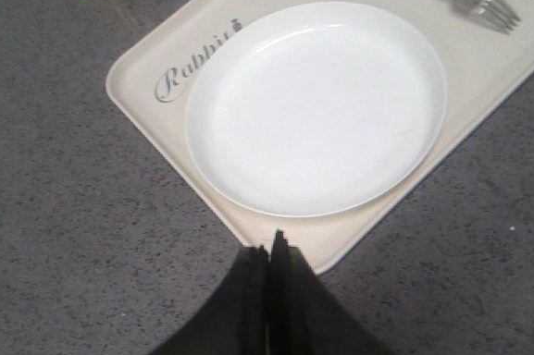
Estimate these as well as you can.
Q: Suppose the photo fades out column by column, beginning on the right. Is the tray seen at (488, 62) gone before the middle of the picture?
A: yes
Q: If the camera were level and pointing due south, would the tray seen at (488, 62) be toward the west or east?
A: west
